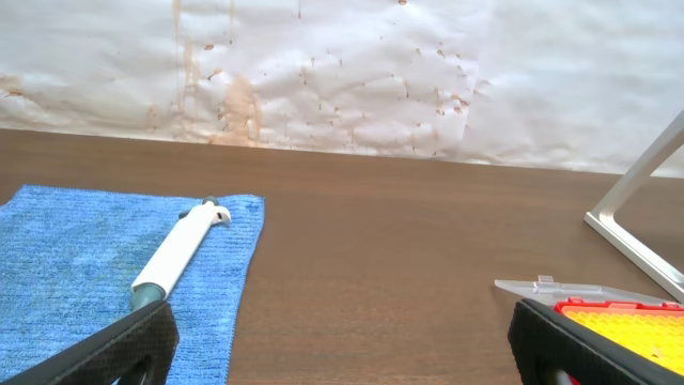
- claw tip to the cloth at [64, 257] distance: 0.355m
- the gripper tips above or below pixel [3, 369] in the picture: Above
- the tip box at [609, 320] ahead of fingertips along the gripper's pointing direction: 0.131m
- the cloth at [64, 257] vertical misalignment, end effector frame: Down: 0.130m
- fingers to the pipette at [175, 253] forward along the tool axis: 0.186m
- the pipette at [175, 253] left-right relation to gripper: Left
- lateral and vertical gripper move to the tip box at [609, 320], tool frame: Right: 0.199m and down: 0.126m
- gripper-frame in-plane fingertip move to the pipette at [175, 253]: Left: 0.163m and down: 0.123m
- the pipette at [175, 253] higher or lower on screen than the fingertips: Higher
